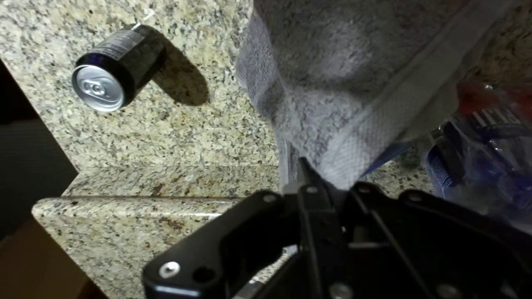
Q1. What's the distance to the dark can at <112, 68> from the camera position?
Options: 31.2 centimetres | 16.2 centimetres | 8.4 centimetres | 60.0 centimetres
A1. 31.2 centimetres

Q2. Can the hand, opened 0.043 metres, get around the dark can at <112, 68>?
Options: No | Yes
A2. No

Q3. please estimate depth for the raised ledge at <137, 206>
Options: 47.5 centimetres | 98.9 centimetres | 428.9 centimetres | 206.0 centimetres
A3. 47.5 centimetres

